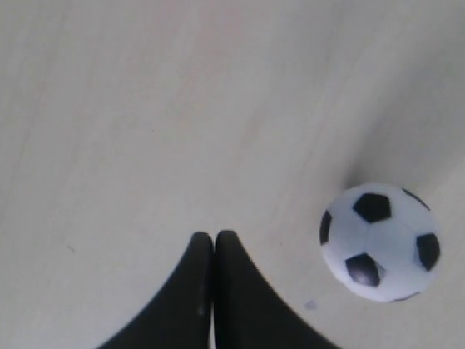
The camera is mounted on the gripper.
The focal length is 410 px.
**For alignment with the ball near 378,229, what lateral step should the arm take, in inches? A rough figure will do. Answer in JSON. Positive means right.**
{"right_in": 2}

